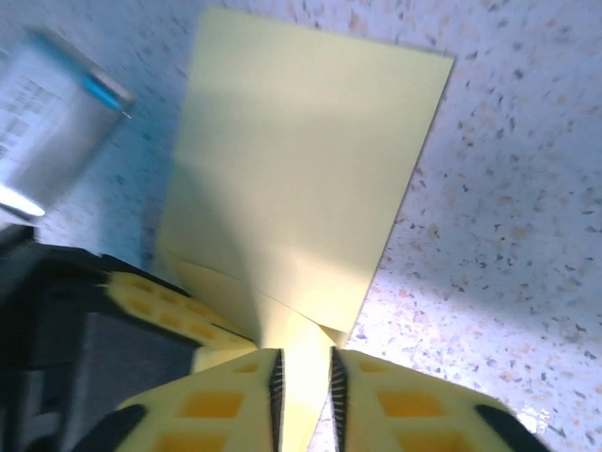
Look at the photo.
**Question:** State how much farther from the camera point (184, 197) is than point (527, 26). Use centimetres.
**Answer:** 5.6 cm

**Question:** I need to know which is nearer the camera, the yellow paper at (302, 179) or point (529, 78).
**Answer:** point (529, 78)

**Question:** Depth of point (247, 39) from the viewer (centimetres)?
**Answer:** 13.4 cm

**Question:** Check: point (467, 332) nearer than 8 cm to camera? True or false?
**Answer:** false

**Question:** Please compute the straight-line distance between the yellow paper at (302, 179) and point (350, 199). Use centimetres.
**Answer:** 1.9 cm

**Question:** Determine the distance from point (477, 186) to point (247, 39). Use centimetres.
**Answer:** 9.5 cm

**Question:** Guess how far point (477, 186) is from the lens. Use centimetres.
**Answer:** 11.1 cm

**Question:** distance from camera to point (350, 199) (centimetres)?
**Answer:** 12.8 cm

